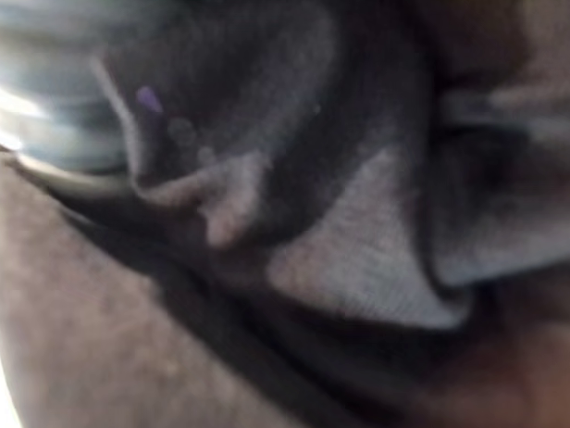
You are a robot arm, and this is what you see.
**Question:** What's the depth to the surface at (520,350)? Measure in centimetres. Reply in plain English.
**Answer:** The z-distance from the camera to the surface at (520,350) is 6.4cm.

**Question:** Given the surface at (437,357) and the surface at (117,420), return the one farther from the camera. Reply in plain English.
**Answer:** Of the surface at (437,357) and the surface at (117,420), the one with the larger depth is the surface at (437,357).

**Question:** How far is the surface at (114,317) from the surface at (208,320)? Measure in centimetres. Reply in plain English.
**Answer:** In the real scene, the surface at (114,317) and the surface at (208,320) are separated by 1.8cm, point to point.

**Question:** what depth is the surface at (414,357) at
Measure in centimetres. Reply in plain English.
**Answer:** In camera coordinates, the surface at (414,357) has a depth of 6.4cm.

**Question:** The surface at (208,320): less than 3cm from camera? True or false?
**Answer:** False

